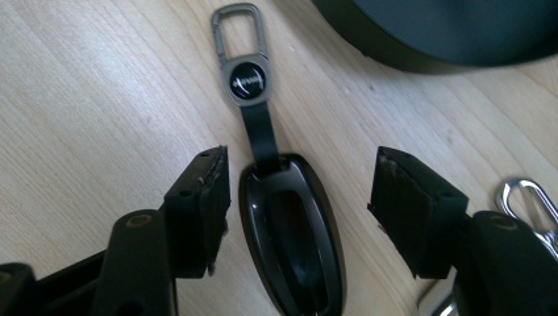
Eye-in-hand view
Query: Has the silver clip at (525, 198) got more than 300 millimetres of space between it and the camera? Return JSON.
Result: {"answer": false}
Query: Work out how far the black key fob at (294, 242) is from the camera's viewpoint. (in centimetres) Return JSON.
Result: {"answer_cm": 12.4}
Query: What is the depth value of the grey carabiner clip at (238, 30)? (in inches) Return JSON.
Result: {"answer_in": 4.9}
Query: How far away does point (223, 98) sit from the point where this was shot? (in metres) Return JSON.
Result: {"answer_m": 0.128}
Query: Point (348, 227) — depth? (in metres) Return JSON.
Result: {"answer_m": 0.143}
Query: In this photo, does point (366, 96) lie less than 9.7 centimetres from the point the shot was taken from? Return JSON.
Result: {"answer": false}
